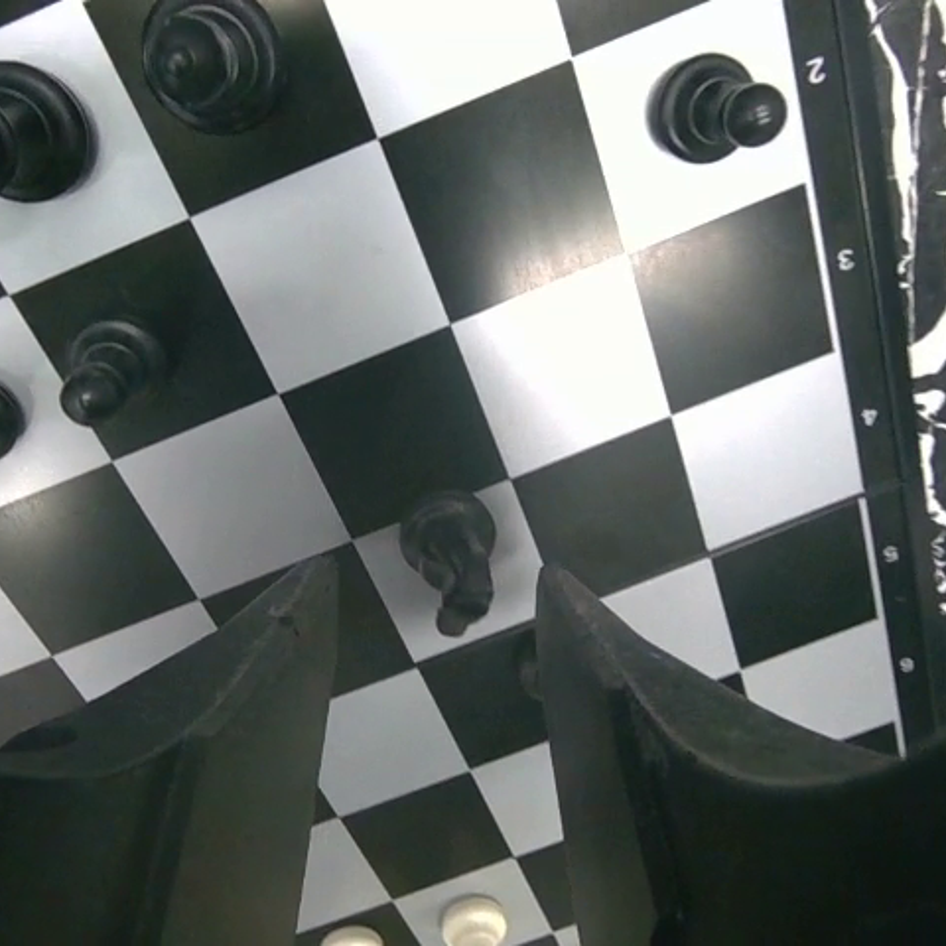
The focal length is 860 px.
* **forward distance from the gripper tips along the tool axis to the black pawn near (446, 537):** 0.008 metres
